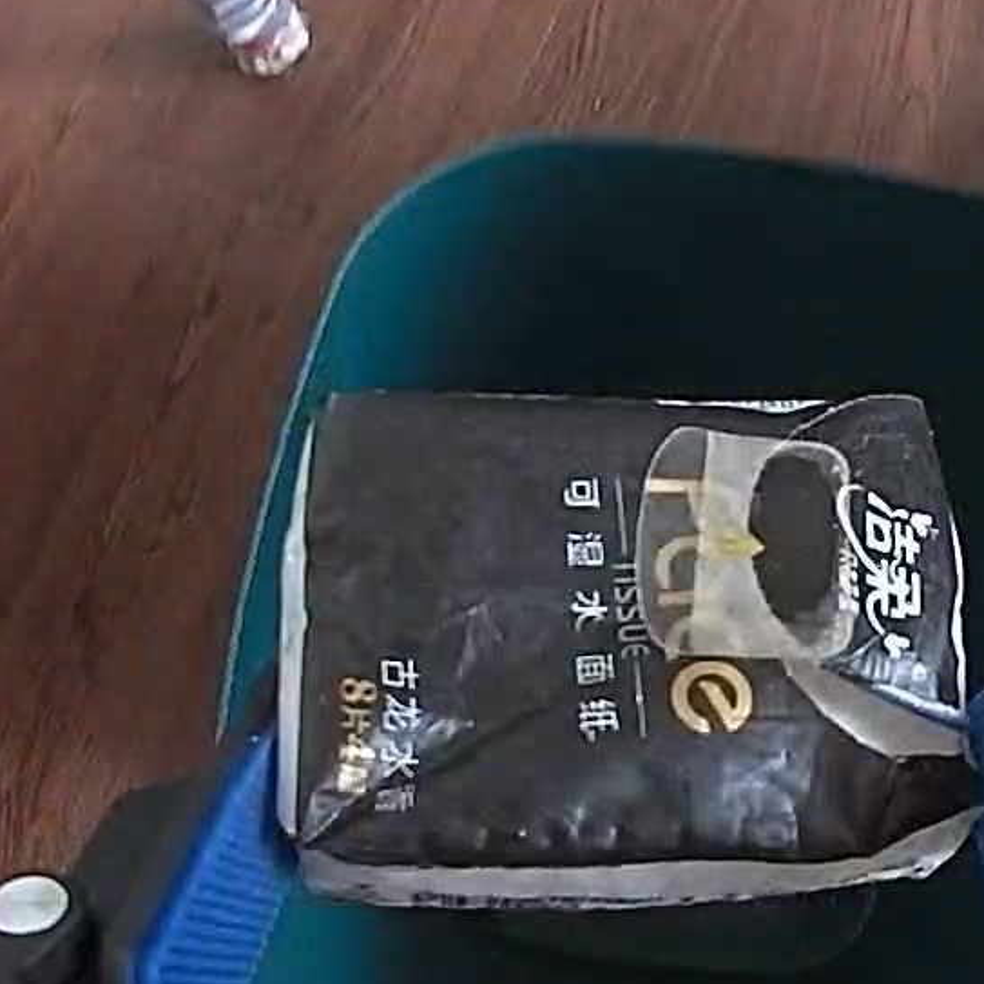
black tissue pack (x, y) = (626,629)
